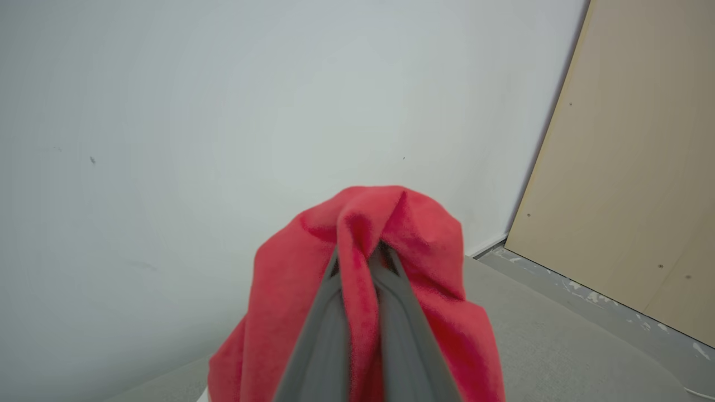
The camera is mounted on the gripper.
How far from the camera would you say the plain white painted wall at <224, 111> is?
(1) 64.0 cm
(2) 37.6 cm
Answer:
(2)
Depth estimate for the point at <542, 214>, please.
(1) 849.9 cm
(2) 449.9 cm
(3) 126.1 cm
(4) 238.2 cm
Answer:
(3)
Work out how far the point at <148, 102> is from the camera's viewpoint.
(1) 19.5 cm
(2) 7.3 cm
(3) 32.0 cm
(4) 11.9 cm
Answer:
(3)
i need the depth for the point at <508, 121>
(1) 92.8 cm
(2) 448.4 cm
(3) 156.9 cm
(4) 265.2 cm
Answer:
(1)
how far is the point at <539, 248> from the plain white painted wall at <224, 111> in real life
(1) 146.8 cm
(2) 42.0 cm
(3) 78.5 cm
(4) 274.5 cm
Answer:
(1)
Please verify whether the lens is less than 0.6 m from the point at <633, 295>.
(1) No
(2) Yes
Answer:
(1)
